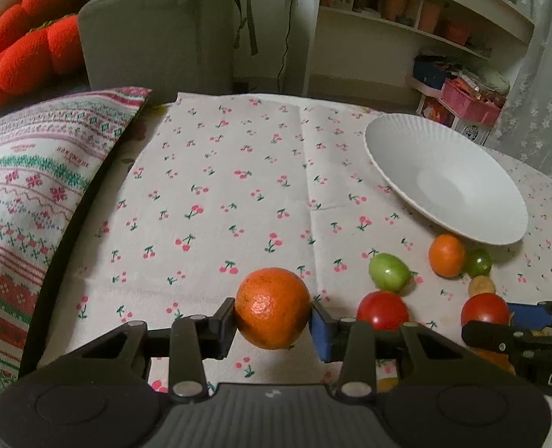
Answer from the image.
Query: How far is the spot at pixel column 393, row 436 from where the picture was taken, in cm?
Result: 4.1
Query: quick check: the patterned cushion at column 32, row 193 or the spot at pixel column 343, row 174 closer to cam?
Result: patterned cushion at column 32, row 193
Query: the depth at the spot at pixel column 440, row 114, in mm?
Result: 1107
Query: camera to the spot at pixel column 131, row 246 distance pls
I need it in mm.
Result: 214
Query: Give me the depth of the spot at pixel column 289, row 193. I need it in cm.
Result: 26.8
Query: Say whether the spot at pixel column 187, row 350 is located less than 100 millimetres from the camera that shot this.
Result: Yes.
